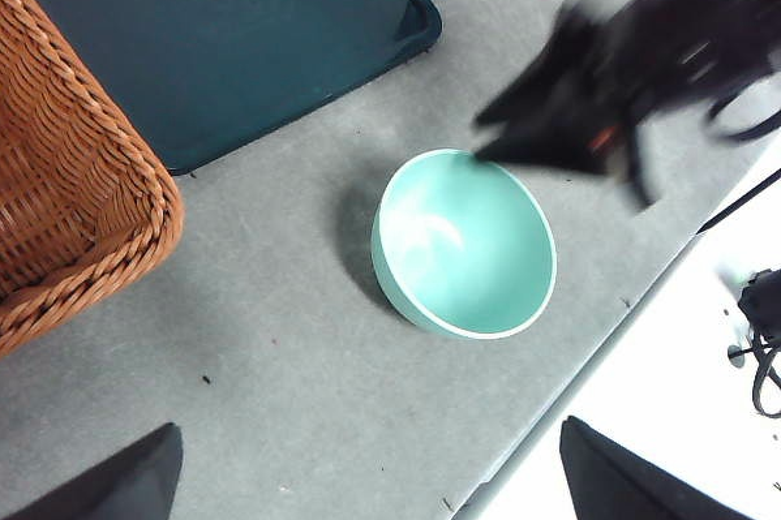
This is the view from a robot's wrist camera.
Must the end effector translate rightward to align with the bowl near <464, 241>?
yes
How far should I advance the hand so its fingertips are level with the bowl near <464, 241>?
approximately 0.292 metres
